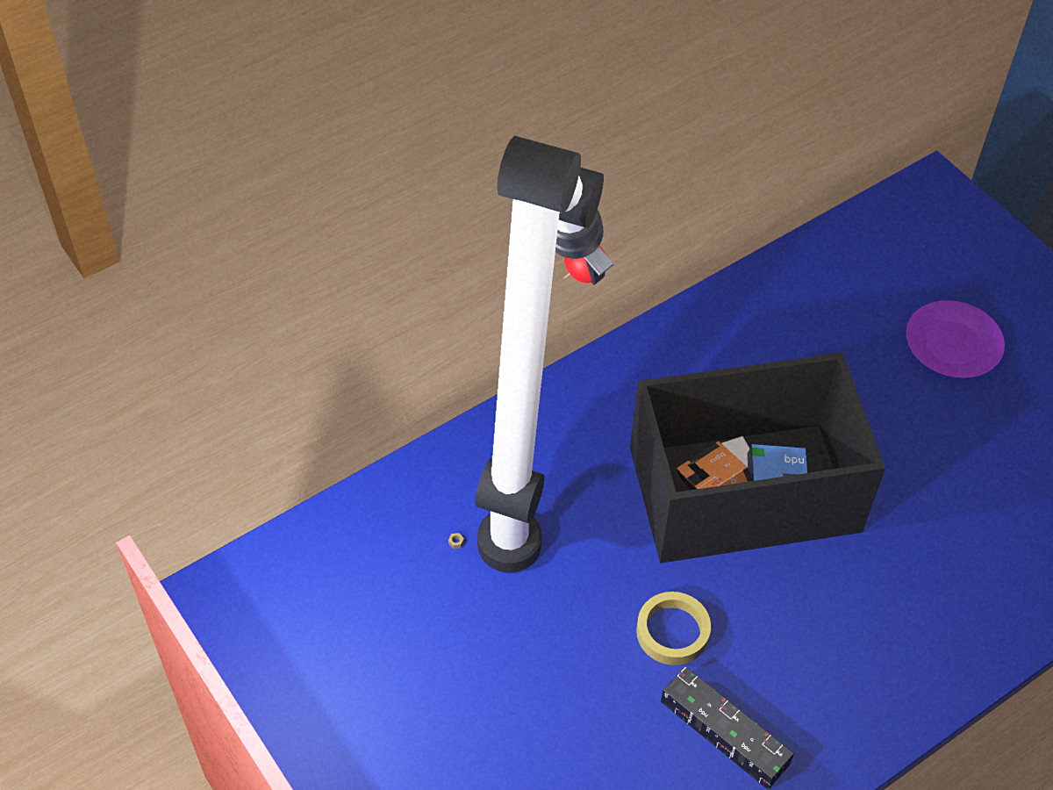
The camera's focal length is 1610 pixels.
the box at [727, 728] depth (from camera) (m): 2.10
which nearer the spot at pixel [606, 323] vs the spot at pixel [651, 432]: spot at pixel [651, 432]
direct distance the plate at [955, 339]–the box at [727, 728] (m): 0.79
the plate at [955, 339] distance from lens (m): 2.53
